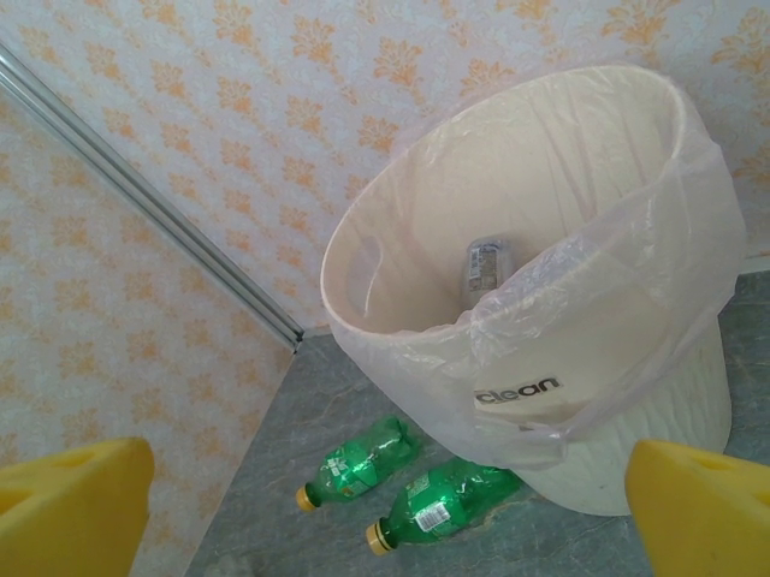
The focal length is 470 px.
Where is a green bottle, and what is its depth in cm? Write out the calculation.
Position in the image: (458, 492)
Edges: (424, 475), (455, 530)
Span in pixels = √((455 - 424)² + (530 - 475)²) = 63 px
Physical span ≈ 5.9 cm
Distance = focal length × physical span / span in pixels = 470 × 5.9 / 63 = 44.0 cm
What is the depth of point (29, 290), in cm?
63.3
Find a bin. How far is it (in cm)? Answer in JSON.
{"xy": [592, 165], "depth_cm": 40.5}
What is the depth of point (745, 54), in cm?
38.8
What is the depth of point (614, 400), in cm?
25.1
